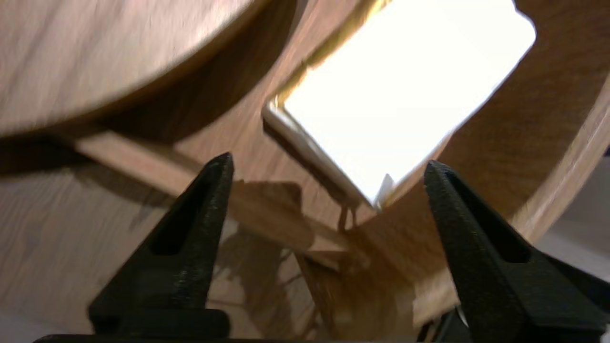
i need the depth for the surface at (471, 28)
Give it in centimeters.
17.1
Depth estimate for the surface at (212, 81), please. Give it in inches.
8.5
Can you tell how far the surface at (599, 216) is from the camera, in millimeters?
187
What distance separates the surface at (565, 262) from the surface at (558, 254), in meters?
0.010
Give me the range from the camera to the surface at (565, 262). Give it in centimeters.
25.9
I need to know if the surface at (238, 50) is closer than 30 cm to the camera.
yes
